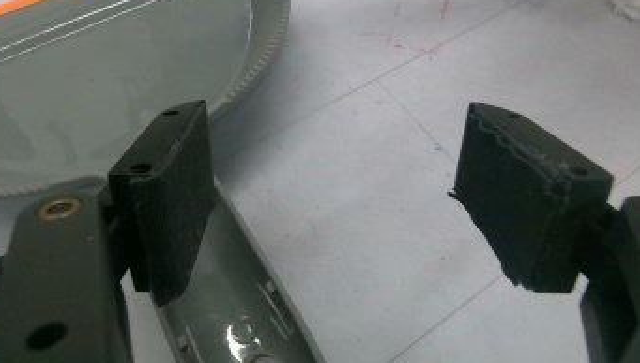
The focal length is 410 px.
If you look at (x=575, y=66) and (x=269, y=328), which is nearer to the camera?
(x=269, y=328)

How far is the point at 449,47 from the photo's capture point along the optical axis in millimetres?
191

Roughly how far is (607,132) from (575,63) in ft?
0.126

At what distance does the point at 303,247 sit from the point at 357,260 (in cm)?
2.0

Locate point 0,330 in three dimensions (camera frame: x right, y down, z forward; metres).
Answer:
(-0.039, 0.018, 0.049)

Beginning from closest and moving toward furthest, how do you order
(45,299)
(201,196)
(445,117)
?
(45,299), (201,196), (445,117)

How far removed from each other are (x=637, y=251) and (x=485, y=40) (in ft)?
0.507

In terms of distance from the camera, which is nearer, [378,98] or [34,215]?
[34,215]

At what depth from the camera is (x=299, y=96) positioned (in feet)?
0.578

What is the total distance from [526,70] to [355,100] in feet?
0.263

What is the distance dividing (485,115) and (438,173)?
6.4 cm

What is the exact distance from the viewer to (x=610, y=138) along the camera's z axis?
16.8 centimetres

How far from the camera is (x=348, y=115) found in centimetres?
17.2

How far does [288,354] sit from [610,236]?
7.3cm

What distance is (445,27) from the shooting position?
197 mm

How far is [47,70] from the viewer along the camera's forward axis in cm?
18.1

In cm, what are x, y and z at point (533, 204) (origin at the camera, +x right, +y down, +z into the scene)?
(4.2, 0.4, 8.1)

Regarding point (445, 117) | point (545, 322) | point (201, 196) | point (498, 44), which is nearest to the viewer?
point (201, 196)

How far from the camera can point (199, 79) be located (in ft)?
0.588

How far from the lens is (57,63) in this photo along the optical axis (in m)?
0.183

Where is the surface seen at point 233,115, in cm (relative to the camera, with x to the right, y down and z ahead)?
(-3.7, -2.8, 17.1)

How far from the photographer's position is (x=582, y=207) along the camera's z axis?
7.5cm

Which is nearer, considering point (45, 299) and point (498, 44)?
point (45, 299)
